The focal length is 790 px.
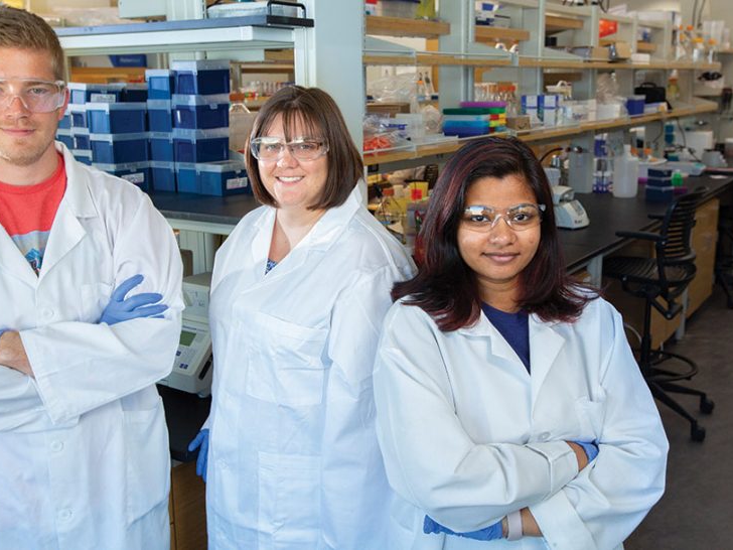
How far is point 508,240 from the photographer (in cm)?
145

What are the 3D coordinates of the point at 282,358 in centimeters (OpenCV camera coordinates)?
(-17, 17, 164)

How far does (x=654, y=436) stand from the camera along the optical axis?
1.45 metres

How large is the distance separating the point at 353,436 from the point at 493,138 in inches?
25.5

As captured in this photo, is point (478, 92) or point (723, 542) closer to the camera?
point (723, 542)

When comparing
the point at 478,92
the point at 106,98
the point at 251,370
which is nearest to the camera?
the point at 251,370

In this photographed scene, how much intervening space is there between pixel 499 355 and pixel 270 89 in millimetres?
5355

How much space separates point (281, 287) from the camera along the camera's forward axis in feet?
5.48

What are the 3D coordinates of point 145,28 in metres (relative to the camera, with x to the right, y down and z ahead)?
(-0.59, -0.66, 2.12)

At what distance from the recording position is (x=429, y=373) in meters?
1.40

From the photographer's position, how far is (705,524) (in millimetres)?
2880

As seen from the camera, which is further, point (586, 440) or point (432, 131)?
point (432, 131)

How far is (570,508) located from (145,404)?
89 cm

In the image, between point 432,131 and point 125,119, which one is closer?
point 125,119

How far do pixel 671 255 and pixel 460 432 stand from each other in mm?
2870

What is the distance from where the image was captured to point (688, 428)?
3682 mm

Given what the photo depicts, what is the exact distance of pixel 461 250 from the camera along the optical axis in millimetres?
1502

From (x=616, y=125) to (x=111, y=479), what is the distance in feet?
13.6

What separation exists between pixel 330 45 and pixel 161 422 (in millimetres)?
1073

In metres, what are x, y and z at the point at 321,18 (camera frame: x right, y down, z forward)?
(-0.12, -0.67, 2.08)

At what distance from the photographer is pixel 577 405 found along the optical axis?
1.45 meters

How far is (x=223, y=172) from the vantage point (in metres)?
2.50

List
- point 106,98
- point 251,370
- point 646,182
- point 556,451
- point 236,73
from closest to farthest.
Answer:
1. point 556,451
2. point 251,370
3. point 106,98
4. point 236,73
5. point 646,182
